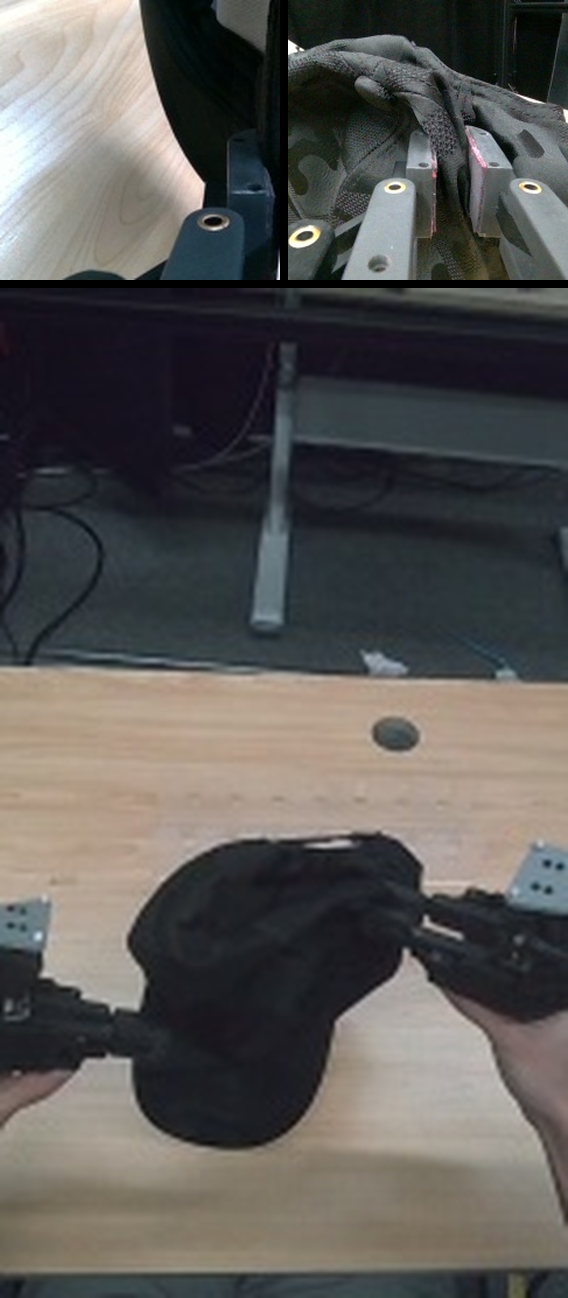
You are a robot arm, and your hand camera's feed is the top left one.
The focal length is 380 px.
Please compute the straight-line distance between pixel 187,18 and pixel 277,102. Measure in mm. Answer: 58 millimeters
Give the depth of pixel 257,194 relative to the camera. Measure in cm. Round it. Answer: 7 centimeters
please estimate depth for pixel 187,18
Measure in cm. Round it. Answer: 13 centimeters
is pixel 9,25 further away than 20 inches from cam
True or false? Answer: False
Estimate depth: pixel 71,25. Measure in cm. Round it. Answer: 35 centimeters
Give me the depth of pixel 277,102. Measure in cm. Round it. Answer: 9 centimeters
